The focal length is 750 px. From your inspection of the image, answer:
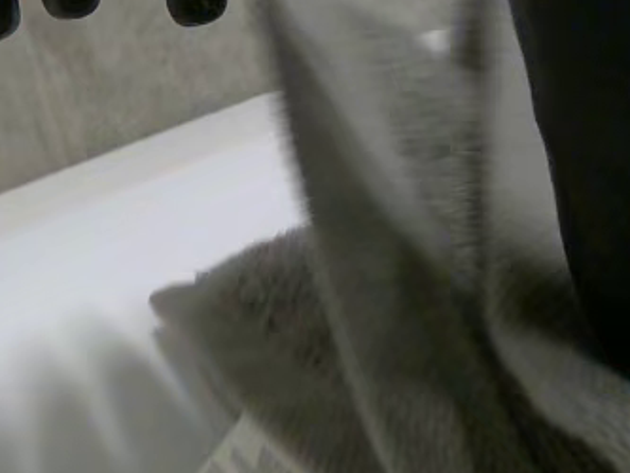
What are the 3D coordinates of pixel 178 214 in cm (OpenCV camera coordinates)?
(-7.1, -1.1, 37.8)

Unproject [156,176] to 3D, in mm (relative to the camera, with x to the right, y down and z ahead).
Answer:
(-102, -38, 467)

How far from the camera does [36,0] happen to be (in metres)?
0.56

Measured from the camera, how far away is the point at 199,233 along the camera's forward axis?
1.133 ft

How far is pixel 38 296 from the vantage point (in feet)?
1.05

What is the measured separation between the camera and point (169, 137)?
0.60m

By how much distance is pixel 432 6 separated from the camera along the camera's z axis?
29.93 inches

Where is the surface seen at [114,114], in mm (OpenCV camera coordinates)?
(-168, -103, 608)

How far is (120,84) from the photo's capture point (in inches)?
23.86

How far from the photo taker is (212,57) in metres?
0.65

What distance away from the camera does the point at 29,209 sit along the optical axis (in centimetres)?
48.0

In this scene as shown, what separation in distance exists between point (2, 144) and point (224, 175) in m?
0.24

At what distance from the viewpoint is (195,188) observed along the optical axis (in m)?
0.41
